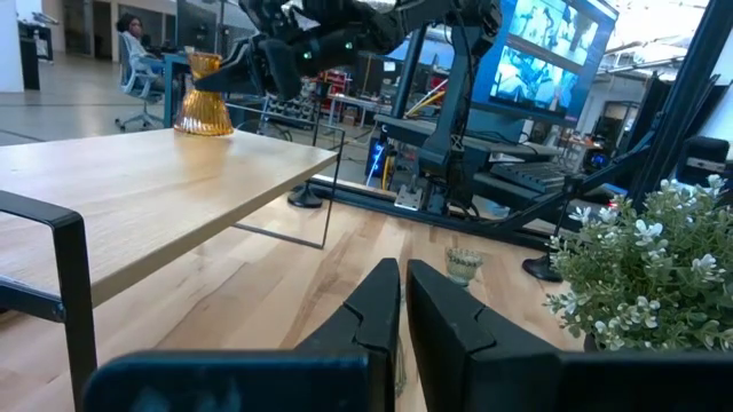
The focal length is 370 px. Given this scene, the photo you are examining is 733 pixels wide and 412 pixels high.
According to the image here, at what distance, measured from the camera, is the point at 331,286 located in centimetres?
46.2

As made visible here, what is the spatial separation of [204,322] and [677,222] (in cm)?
39.2

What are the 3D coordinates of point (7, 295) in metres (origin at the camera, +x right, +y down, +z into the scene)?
(-0.148, 0.035, 0.150)

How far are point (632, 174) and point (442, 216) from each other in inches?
17.65

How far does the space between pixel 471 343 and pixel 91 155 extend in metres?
0.359

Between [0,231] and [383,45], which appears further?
[383,45]

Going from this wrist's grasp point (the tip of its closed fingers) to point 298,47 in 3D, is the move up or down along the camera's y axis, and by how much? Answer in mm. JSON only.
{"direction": "up", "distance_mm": 193}

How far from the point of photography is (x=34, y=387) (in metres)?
0.245

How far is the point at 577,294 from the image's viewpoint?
0.911ft

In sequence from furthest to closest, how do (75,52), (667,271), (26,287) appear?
1. (75,52)
2. (667,271)
3. (26,287)

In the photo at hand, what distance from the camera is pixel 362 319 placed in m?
0.068

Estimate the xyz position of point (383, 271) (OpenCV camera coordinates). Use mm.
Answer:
(3, 16, 95)

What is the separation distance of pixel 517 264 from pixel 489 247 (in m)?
0.064

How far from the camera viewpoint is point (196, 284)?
15.84 inches

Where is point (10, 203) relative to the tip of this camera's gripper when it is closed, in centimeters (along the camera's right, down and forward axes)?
(-15.4, -2.2, 3.8)

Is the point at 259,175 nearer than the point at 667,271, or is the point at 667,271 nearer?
the point at 667,271

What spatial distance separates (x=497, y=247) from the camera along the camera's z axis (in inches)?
28.36

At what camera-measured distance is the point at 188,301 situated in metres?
0.372

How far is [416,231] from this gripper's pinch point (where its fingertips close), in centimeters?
58.2

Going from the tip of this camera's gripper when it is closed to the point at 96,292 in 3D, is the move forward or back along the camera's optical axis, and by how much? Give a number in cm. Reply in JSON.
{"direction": "forward", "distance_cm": 5.1}

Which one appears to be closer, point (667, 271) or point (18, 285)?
point (18, 285)

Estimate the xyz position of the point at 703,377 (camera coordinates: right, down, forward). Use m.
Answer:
(0.032, 0.016, 0.035)

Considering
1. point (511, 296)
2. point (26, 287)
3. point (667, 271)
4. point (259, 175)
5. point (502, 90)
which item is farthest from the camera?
point (502, 90)

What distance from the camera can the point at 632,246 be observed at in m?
0.261

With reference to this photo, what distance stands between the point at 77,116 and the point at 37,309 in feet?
11.803

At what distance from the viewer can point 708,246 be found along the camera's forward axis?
0.782 ft

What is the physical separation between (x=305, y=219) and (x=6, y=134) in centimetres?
278.3
